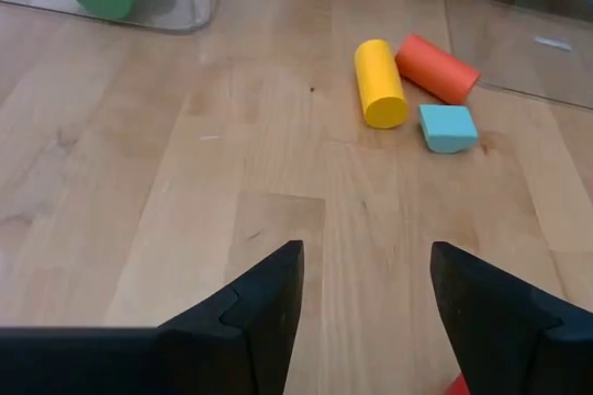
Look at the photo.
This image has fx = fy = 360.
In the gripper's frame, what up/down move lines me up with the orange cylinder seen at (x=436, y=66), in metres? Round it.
0.06 m up
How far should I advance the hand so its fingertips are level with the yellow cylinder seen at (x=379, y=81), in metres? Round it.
0.15 m
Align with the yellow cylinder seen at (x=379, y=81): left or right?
Right
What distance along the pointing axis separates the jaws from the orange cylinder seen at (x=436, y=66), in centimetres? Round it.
18 cm
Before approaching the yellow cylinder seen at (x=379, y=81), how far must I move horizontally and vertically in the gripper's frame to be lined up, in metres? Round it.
0.02 m right, 0.05 m up
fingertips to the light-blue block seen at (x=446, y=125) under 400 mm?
Yes
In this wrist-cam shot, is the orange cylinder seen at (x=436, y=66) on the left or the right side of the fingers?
Right
